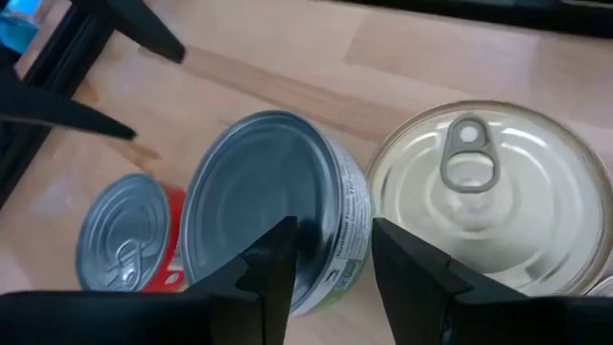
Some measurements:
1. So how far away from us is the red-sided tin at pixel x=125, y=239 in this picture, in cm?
20.3
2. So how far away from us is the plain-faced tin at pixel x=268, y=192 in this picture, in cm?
11.9
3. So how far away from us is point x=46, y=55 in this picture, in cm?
35.6
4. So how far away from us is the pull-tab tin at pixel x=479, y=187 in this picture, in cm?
11.9
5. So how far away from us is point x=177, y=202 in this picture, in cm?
20.2
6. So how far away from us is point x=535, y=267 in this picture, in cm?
10.2
